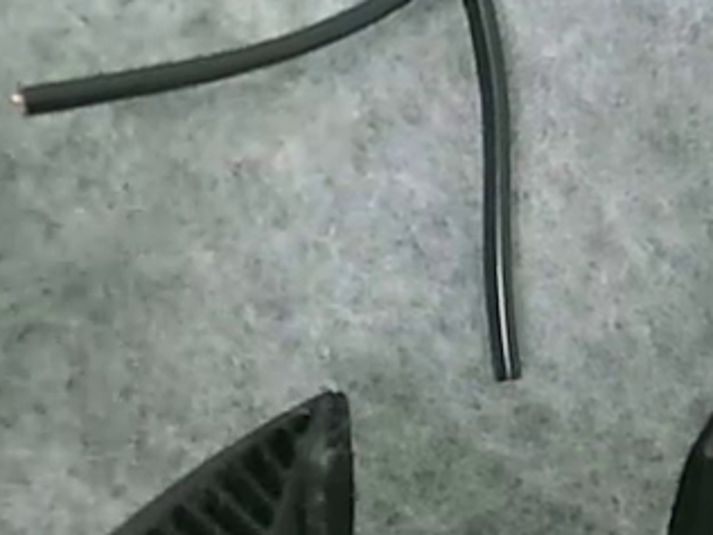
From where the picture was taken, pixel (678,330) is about 14.8 cm away.
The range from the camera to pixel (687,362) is 14.8 cm.
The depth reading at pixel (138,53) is 14.1 cm.
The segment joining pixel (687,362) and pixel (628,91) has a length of 4.1 cm.
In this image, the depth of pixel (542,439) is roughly 14.4 cm.
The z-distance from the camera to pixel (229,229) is 14.1 cm.
